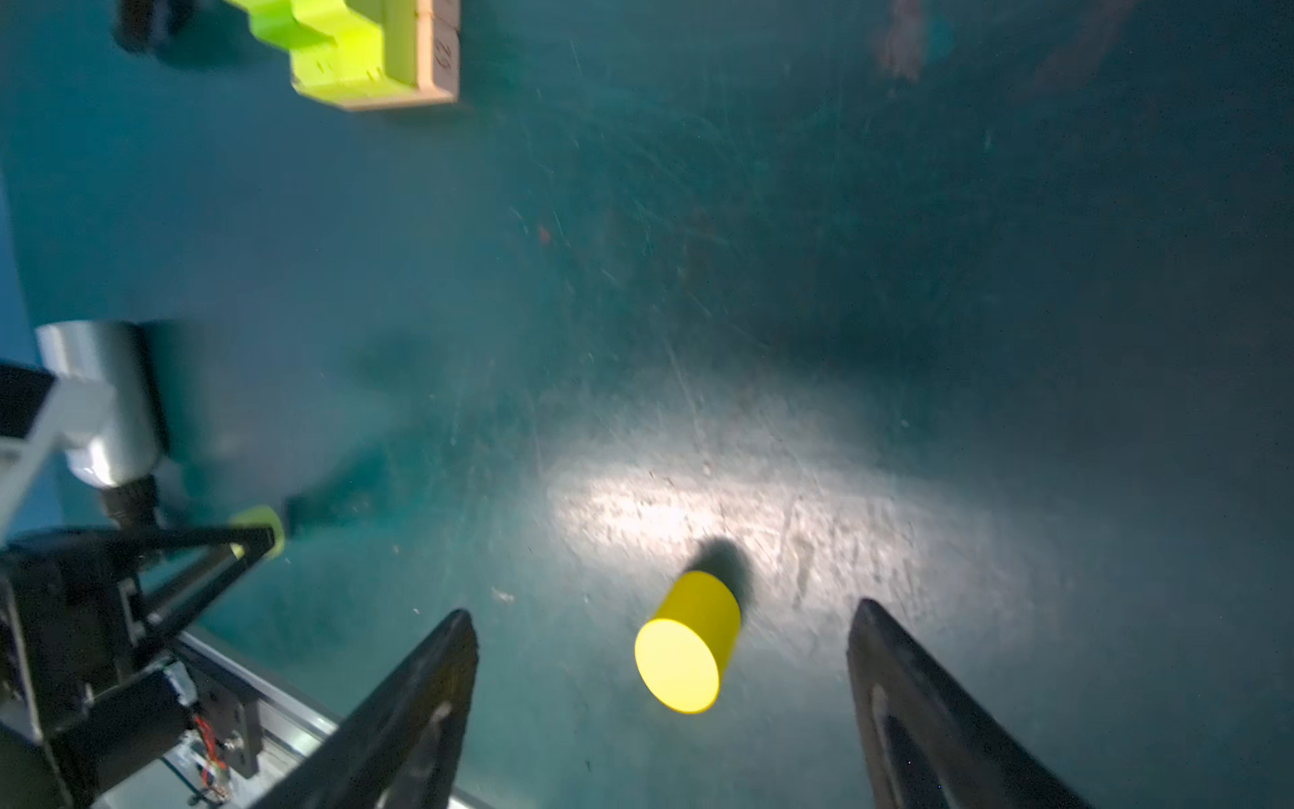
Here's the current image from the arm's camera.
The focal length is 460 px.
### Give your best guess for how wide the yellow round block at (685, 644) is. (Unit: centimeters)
3.0cm

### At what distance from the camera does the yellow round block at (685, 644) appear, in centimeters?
14.9cm

